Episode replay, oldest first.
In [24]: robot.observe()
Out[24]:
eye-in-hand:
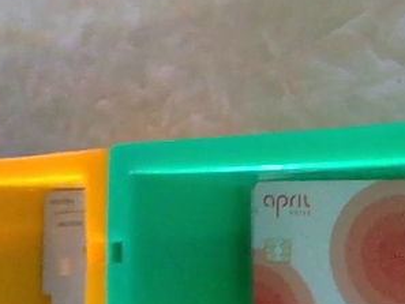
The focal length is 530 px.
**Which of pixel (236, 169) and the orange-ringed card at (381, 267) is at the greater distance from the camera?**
The orange-ringed card at (381, 267).

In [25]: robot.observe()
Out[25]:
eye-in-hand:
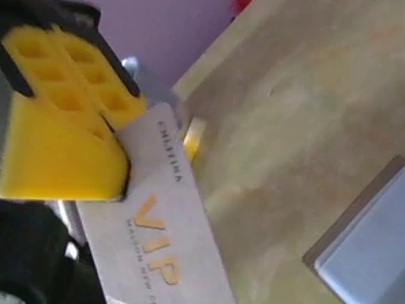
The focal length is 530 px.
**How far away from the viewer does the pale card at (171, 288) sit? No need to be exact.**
About 16 cm.

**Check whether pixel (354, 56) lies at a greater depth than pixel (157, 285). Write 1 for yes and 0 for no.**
1

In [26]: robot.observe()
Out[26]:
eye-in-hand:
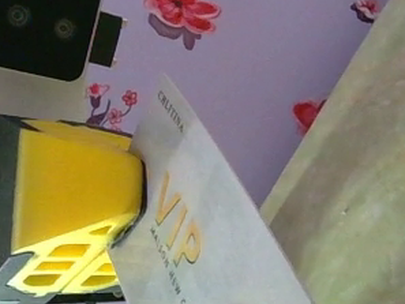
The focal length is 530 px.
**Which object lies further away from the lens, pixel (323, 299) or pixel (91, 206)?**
Pixel (323, 299).

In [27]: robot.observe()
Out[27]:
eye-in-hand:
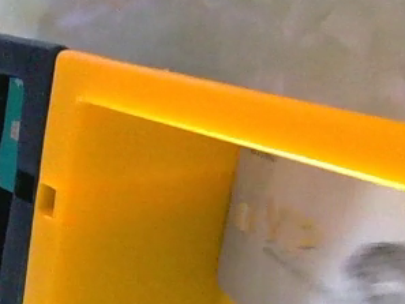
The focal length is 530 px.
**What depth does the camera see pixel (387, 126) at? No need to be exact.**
About 8 cm.

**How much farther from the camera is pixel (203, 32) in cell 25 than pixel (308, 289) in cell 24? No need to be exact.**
57 cm.

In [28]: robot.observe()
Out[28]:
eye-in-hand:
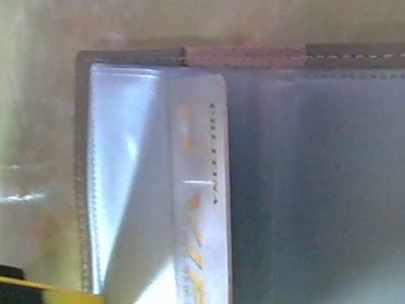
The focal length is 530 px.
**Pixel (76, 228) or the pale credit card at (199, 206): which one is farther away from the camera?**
Pixel (76, 228).

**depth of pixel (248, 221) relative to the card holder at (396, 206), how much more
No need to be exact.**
About 3 cm.

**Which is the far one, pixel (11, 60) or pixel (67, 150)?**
Pixel (11, 60).

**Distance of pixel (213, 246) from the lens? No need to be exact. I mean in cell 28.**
About 12 cm.

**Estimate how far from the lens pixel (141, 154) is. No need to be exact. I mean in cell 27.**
About 14 cm.

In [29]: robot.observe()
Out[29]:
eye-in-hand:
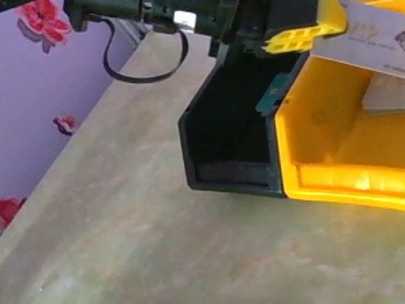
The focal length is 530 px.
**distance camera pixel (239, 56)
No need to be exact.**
About 55 cm.

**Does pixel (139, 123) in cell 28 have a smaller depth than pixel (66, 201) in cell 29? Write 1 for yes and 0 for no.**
1

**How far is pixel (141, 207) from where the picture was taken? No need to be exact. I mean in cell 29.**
About 60 cm.

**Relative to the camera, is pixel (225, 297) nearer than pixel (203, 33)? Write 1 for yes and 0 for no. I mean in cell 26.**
1

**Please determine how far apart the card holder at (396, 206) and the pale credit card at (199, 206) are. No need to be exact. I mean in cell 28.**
About 4 cm.

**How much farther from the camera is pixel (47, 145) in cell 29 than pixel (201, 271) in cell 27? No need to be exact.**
73 cm.

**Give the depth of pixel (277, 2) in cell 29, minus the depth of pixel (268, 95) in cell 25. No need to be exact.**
-16 cm.

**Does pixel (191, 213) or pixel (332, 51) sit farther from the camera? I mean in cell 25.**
Pixel (332, 51).

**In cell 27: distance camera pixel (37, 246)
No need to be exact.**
About 13 cm.

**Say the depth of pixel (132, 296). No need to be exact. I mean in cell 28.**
About 16 cm.

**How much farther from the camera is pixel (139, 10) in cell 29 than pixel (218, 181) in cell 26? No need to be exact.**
26 cm.

